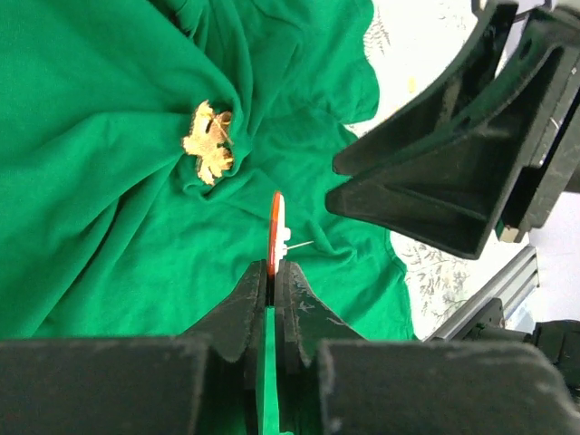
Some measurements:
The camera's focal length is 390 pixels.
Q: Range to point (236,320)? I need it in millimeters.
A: 86 mm or so.
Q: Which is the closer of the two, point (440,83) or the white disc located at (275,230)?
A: Pretty sure it's the white disc located at (275,230).
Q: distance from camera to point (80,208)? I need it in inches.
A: Roughly 7.5 in from the viewpoint.
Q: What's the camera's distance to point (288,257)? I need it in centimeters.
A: Point (288,257) sits about 28.7 cm away.
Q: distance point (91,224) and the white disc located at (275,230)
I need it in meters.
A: Roughly 0.116 m.
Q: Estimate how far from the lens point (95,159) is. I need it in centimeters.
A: Roughly 19.6 cm.
